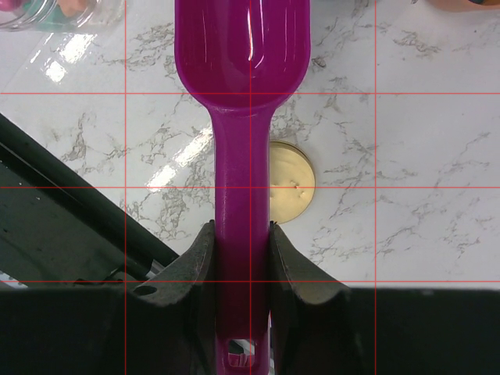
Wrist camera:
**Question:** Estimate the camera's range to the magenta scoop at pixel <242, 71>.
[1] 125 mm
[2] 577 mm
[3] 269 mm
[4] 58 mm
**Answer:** [1] 125 mm

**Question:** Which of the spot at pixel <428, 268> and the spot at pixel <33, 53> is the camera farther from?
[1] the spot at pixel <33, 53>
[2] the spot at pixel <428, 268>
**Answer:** [2] the spot at pixel <428, 268>

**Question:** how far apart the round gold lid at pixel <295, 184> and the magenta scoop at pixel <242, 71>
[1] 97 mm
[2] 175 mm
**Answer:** [2] 175 mm

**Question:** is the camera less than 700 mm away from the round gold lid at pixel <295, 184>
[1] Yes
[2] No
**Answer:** [1] Yes

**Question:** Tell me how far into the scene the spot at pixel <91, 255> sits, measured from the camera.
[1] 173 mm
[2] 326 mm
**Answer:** [2] 326 mm

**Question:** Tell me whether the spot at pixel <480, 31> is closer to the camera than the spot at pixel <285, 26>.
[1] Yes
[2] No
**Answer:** [2] No

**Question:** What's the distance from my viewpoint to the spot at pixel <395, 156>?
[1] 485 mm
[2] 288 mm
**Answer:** [2] 288 mm

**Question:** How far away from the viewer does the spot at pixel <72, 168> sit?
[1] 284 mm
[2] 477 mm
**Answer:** [1] 284 mm

